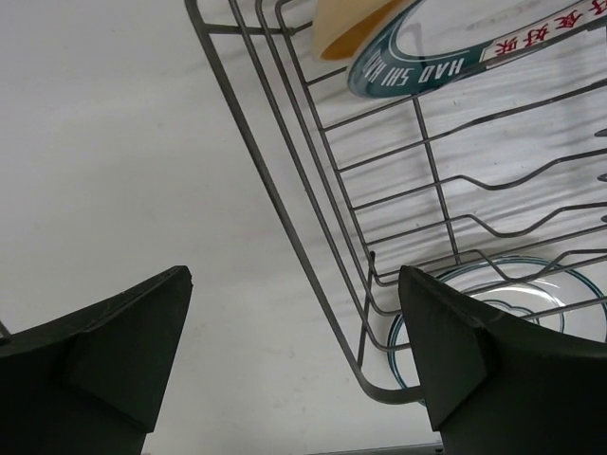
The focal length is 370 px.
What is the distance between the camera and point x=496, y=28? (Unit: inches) 9 in.
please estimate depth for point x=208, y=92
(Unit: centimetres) 26 cm.
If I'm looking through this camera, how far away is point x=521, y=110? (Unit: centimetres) 25 cm.
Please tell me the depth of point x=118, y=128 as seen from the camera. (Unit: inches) 11 in.
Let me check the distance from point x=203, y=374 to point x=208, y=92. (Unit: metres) 0.29 m.
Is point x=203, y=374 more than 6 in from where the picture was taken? Yes.
